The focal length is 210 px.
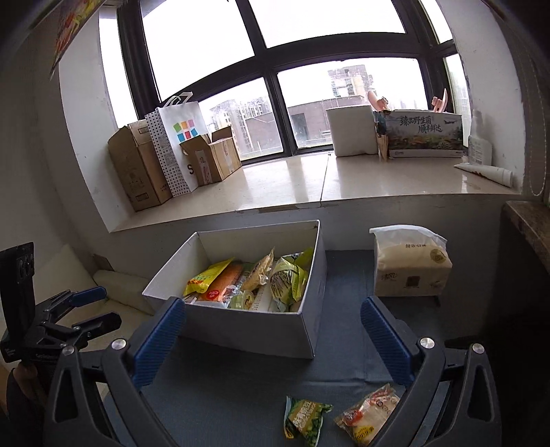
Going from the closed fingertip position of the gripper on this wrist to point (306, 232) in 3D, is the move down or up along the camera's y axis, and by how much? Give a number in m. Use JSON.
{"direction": "up", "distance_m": 0.047}

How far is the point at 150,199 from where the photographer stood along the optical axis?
0.82m

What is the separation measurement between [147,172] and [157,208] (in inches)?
6.33

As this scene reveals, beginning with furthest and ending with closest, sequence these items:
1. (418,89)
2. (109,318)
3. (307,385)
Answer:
(418,89)
(307,385)
(109,318)

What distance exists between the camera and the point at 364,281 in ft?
1.22

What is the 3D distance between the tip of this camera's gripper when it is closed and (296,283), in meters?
0.17

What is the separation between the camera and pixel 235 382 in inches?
10.53

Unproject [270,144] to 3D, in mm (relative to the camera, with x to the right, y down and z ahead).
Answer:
(-6, -449, 952)

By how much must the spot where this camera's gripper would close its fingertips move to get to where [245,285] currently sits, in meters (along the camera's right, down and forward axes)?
(-0.045, 0.047, 0.230)

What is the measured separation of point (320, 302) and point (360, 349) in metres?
0.10

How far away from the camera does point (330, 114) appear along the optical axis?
2.019ft

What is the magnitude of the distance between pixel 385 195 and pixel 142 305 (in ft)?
3.33

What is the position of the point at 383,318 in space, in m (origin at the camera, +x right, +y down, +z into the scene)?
(0.051, 0.037, 0.081)

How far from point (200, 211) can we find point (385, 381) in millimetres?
571

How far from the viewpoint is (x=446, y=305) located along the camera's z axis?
0.855 feet

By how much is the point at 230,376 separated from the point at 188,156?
81.7 centimetres

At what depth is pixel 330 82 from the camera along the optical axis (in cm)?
70.1

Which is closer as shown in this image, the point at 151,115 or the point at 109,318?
the point at 109,318

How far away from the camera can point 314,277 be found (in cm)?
29.1

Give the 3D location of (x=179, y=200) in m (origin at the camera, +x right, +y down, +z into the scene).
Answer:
(-0.365, -0.150, 0.775)

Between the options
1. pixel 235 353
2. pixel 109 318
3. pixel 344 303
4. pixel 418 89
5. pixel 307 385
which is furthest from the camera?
pixel 418 89

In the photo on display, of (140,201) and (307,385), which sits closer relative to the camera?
(307,385)

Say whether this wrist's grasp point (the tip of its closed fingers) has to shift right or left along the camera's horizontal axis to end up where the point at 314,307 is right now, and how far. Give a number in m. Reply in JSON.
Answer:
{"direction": "right", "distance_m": 0.058}

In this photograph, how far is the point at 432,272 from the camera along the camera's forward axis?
25.9cm

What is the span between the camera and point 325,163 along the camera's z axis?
2.172 ft

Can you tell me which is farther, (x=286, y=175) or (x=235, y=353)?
(x=286, y=175)

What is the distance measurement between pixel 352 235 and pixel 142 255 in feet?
2.52
